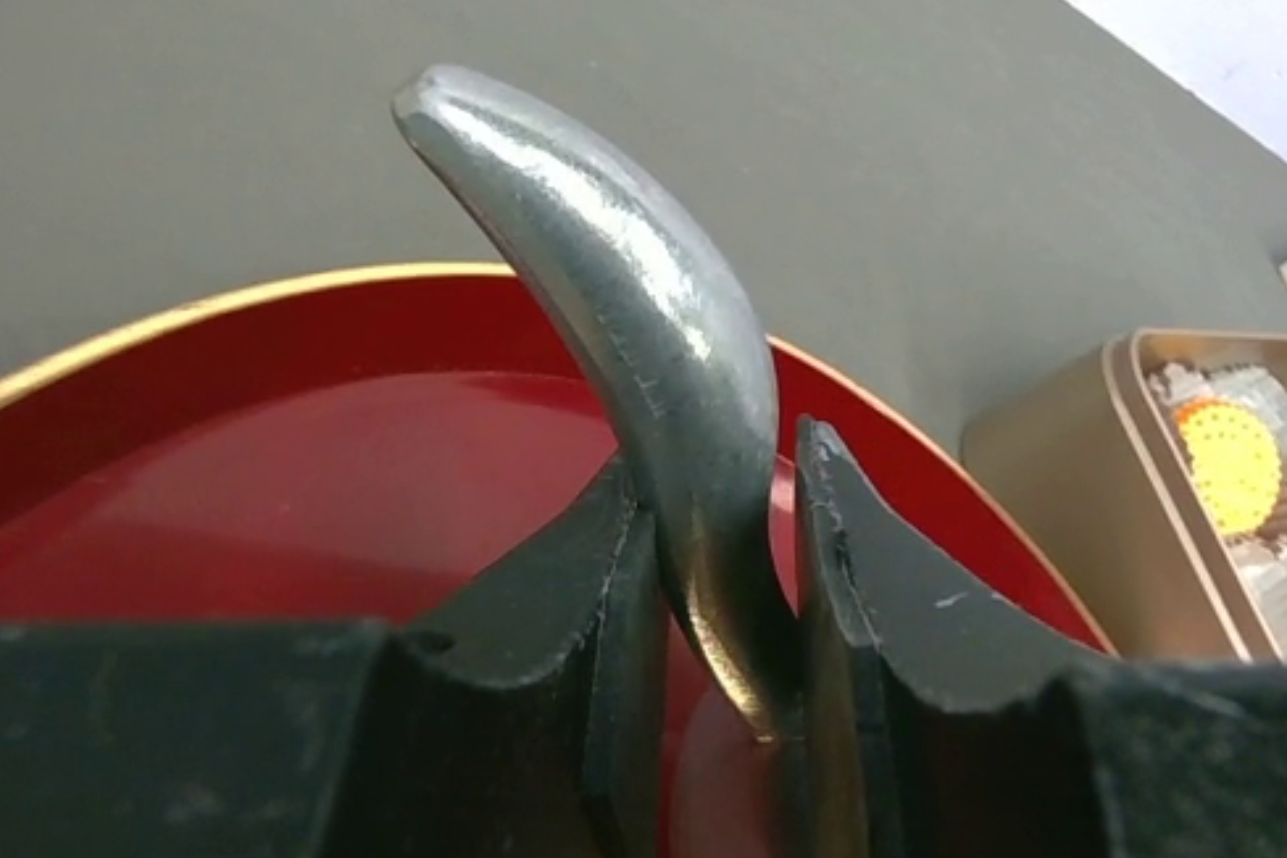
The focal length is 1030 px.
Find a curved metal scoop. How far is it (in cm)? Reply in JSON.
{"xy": [643, 298], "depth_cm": 9.3}
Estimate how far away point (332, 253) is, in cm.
21.0
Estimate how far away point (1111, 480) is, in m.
0.262
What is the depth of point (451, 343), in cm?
20.1
